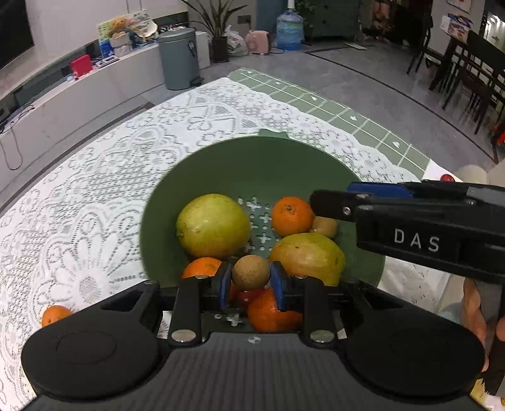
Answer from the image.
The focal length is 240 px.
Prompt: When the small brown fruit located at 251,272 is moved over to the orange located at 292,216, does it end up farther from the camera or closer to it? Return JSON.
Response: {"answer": "farther"}

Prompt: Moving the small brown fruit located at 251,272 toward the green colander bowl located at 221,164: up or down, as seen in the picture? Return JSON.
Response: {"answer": "up"}

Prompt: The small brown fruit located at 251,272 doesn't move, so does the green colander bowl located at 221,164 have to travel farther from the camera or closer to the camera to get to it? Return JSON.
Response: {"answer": "closer"}

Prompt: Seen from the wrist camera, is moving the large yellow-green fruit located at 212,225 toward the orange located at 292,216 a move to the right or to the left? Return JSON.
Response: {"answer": "right"}

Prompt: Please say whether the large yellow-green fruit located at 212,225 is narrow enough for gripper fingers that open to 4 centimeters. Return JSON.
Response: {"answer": false}

